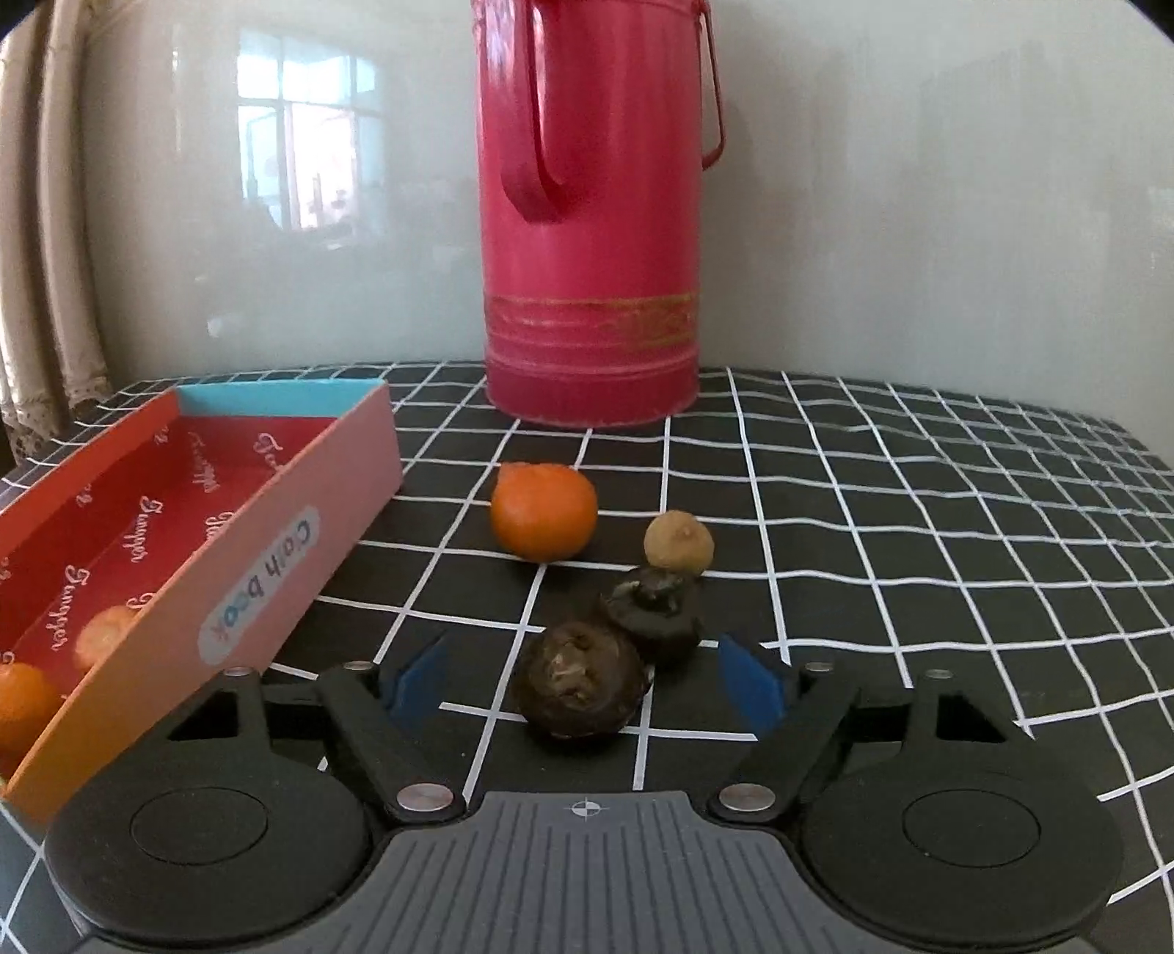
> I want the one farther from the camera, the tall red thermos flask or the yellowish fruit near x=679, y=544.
the tall red thermos flask
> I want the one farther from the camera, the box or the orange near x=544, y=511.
the box
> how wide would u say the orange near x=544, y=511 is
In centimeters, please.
4.2 cm
